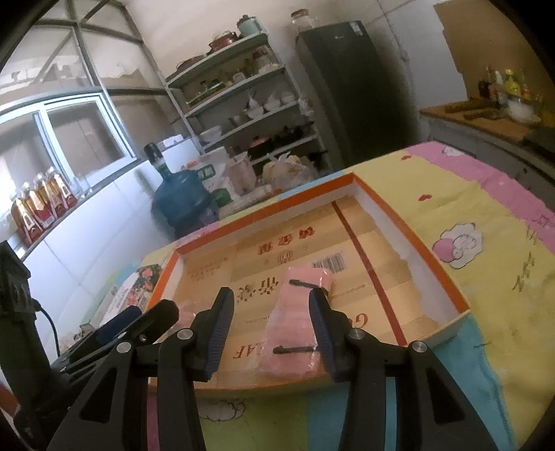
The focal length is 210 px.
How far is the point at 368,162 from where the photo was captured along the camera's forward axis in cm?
34.5

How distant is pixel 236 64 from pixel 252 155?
98.2 cm

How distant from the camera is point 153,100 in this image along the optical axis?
5.046ft

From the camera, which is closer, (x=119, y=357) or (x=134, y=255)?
(x=119, y=357)

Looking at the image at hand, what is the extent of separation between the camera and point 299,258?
227 mm

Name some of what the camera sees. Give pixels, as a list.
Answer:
- patterned tablecloth [486, 215]

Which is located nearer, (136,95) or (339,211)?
(339,211)

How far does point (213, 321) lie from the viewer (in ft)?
0.28

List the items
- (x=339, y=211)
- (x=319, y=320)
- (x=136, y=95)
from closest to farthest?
(x=319, y=320) < (x=339, y=211) < (x=136, y=95)

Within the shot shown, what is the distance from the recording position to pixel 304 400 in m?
0.11

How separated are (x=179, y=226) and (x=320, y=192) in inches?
34.95

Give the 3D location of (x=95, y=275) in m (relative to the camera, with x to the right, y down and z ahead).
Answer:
(-0.587, 0.125, 0.516)

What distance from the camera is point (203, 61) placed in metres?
1.26

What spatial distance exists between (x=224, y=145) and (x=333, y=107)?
1.05m

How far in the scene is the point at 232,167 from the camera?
4.203 feet

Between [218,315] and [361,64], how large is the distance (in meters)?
1.85

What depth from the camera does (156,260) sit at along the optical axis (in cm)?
42.9

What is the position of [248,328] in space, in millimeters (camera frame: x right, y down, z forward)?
(-22, 82, 181)
